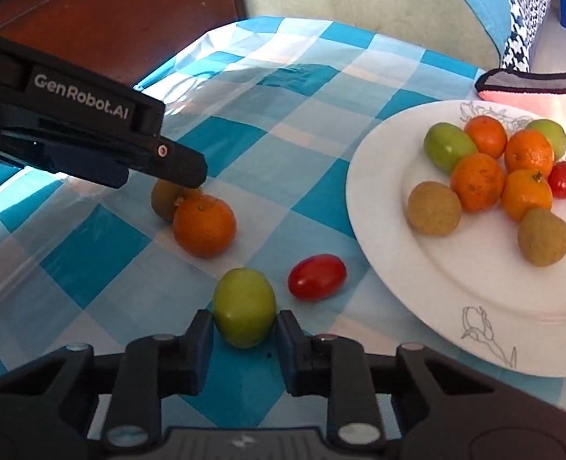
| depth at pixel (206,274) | 7.8 inches |
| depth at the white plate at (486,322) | 5.9 inches |
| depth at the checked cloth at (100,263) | 8.3 inches |
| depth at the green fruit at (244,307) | 5.8 inches |
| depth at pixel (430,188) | 7.3 inches |
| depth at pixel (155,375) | 2.9 inches |
